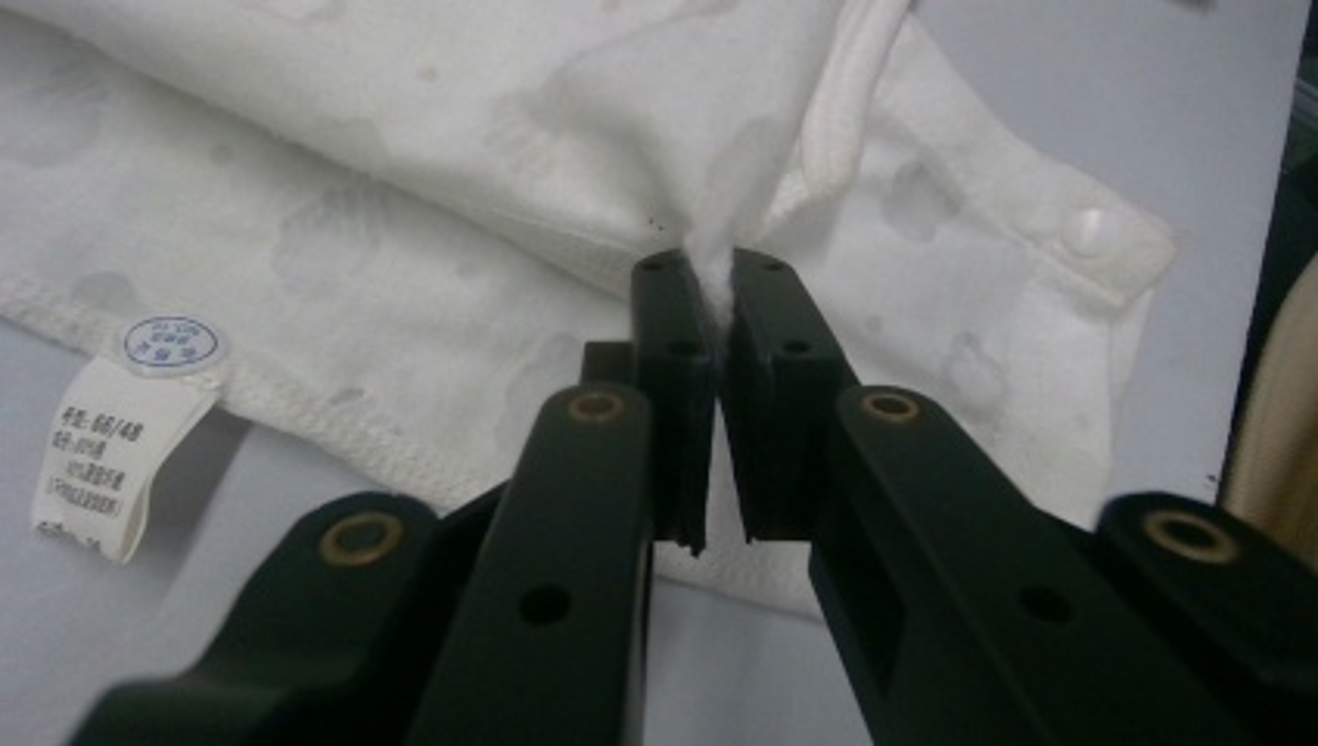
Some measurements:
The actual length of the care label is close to 0.033 metres.
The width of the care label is 0.018 metres.
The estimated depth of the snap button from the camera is 0.133 metres.
